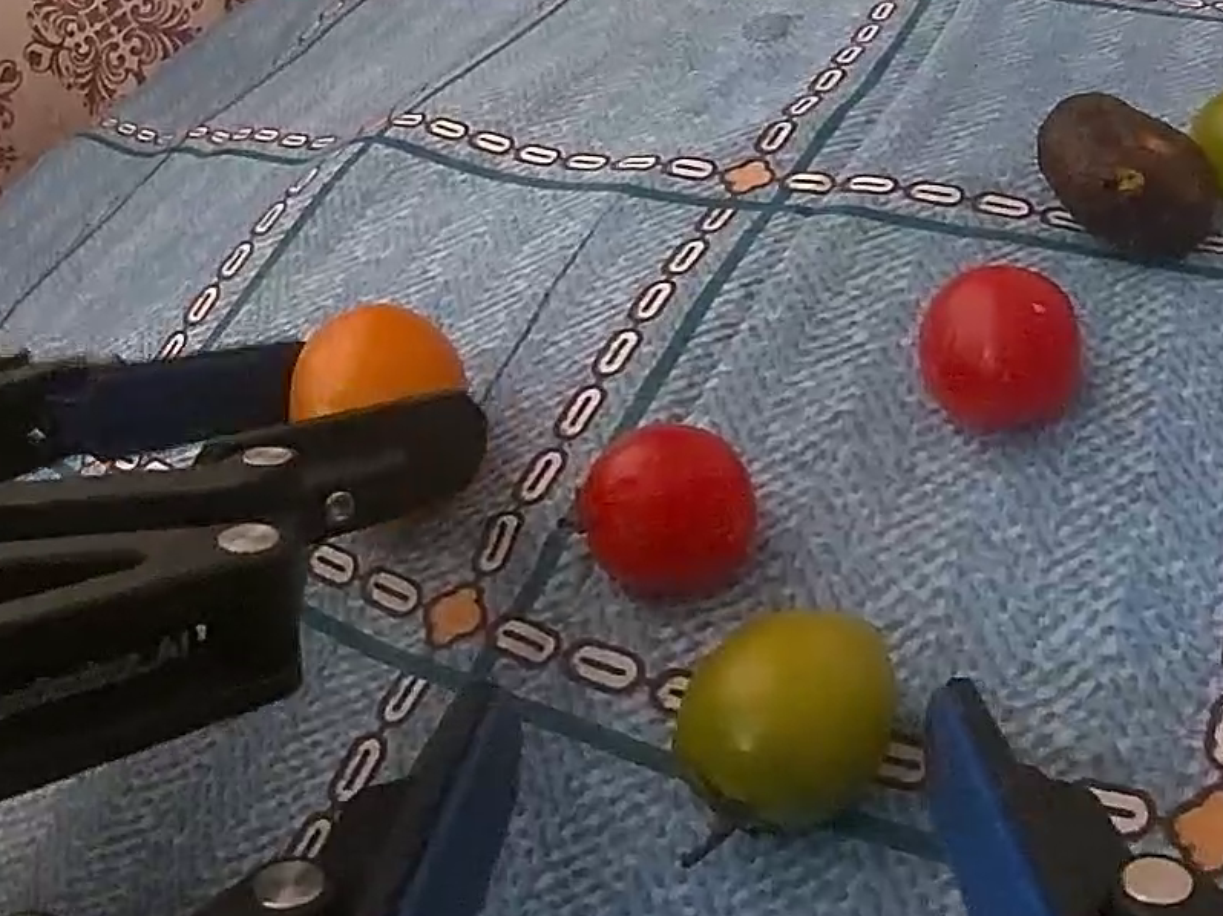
To touch the green fruit at (788, 716) and then the orange fruit at (374, 363), should the gripper travel to the right or left?
left
If the green fruit at (788, 716) drifted to the left in the image and the orange fruit at (374, 363) didn't move, would the two get closer horizontally?
yes
Rejecting the object shown higher in the frame, which of the green fruit at (788, 716) or the dark brown fruit at (1128, 176) would be chosen?
the green fruit
